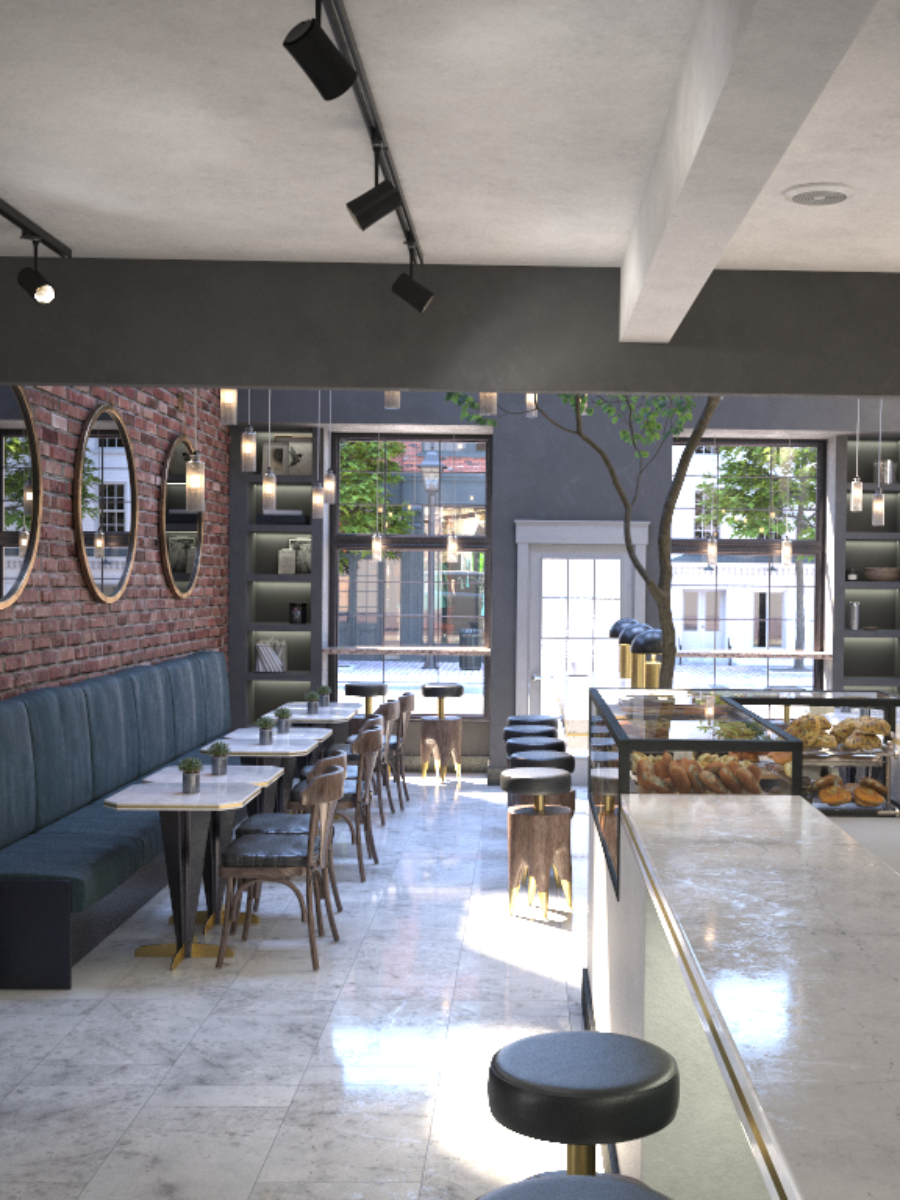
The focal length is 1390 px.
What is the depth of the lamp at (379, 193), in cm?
389.2
